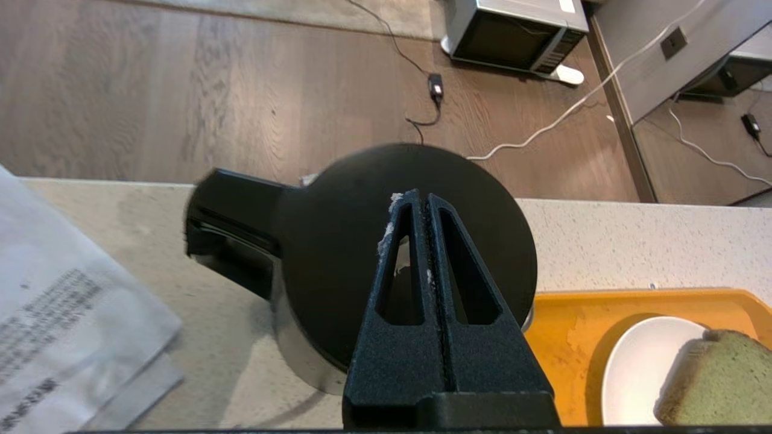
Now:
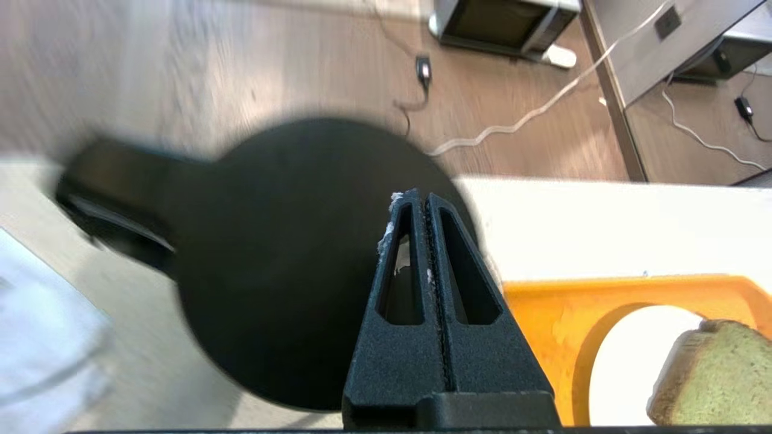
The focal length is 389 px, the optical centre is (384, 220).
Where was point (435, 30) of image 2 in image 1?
[447, 48]
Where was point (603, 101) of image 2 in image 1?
[611, 118]
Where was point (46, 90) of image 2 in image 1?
[82, 108]
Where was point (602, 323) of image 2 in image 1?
[612, 331]
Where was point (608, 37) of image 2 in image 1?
[615, 56]
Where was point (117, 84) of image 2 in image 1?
[146, 102]
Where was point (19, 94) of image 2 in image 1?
[57, 112]
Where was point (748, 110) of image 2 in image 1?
[754, 126]
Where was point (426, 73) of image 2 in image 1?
[438, 91]
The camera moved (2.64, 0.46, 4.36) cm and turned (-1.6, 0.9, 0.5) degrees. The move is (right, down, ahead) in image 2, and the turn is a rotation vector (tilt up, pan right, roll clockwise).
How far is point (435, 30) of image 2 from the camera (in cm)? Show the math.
Match in image 1: (447, 48)
Lens distortion: small
Corrected for the turn = (447, 48) rotated by (1.6, -0.9, -0.5) degrees = (440, 35)
Disparity in x = 440 - 435 = 5 px, too small to triangulate
Depth: about 158.7 cm
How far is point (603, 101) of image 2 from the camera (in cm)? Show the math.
Match in image 1: (611, 118)
Lens distortion: small
Corrected for the turn = (611, 118) rotated by (1.6, -0.9, -0.5) degrees = (604, 105)
Disparity in y = 105 - 101 = 4 px, too small to triangulate
Depth: about 166.5 cm
